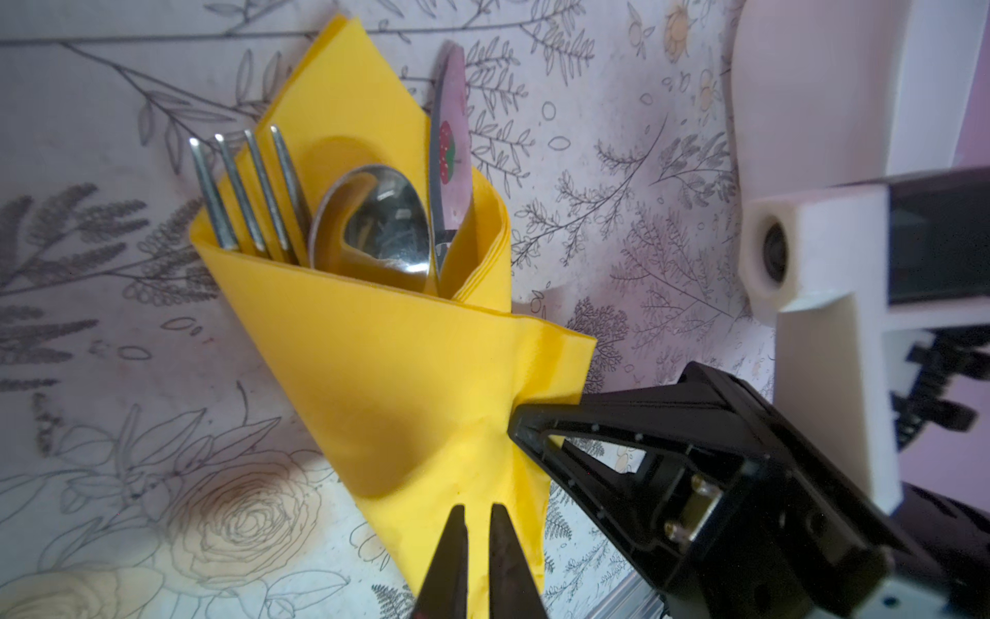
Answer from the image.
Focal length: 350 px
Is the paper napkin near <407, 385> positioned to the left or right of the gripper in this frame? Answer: Left.
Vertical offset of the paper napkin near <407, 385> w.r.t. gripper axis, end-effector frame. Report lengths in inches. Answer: Up by 1.0 inches.
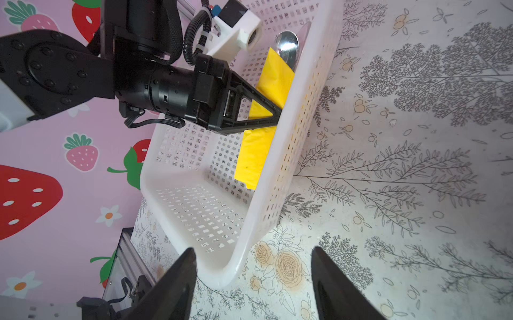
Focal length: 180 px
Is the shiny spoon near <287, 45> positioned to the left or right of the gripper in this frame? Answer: Right.
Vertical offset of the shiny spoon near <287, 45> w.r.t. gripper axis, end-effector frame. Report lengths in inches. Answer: Up by 4.1 inches.
